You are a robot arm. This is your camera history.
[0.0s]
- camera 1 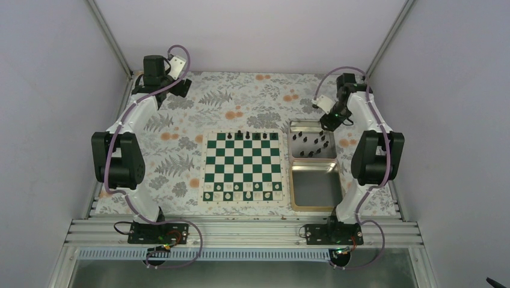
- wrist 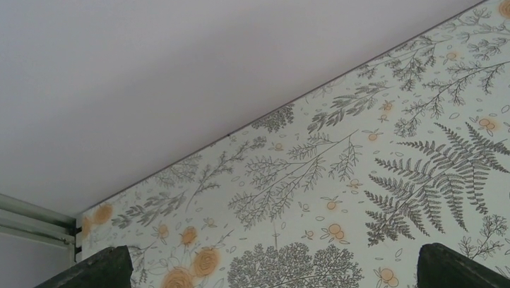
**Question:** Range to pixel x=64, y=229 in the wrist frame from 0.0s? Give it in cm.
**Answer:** roughly 43.6 cm

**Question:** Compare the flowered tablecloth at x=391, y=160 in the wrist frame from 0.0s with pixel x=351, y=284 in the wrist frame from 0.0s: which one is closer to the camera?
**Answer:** pixel x=351, y=284 in the wrist frame from 0.0s

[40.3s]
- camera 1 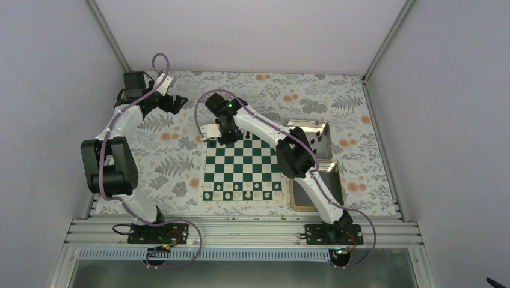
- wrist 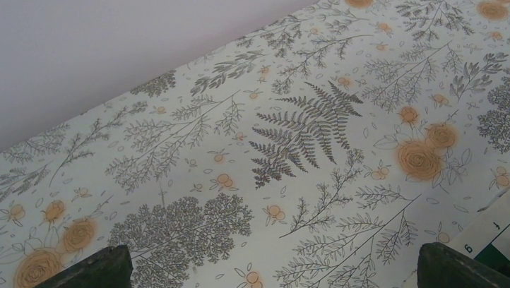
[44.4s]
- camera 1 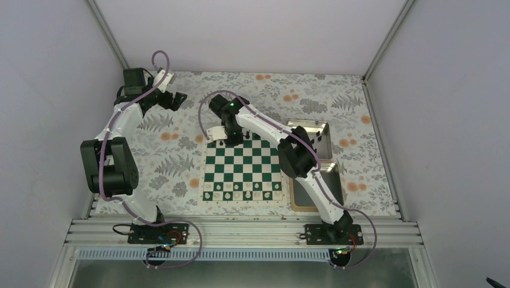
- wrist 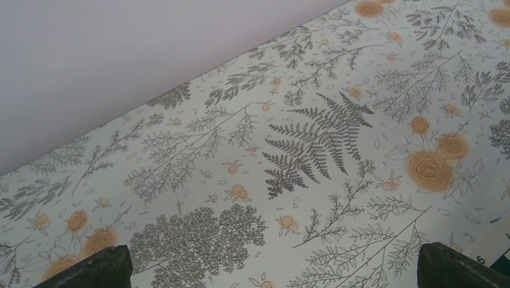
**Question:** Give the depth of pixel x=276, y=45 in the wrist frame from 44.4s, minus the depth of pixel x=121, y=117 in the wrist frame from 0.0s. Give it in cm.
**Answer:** 7.1 cm

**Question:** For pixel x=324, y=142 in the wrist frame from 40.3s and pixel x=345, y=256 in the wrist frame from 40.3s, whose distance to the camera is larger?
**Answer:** pixel x=324, y=142 in the wrist frame from 40.3s

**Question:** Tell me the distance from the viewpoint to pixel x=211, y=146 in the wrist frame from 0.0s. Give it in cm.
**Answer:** roughly 40.1 cm

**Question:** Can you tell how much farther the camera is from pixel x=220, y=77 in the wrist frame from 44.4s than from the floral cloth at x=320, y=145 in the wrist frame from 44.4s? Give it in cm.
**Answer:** roughly 6.8 cm

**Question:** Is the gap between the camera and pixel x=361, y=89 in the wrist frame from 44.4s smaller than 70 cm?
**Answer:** yes

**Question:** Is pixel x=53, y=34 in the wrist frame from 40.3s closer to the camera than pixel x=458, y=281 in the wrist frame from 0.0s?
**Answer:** no

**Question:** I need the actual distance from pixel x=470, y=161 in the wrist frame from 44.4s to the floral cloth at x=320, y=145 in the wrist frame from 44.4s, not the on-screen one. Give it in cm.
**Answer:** roughly 15.2 cm

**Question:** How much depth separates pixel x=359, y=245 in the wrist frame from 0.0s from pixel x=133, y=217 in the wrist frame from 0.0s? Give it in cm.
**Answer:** roughly 11.2 cm

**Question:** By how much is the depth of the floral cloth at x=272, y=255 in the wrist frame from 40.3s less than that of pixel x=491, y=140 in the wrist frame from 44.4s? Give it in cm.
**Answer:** 5.0 cm

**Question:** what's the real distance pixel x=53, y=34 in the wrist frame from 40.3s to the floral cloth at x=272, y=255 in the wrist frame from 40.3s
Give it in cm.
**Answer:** roughly 29.0 cm

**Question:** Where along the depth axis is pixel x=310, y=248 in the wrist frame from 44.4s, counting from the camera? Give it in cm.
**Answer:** roughly 27.1 cm

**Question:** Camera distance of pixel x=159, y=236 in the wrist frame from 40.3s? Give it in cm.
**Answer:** roughly 27.6 cm

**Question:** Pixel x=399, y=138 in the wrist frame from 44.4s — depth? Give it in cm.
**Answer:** roughly 32.2 cm

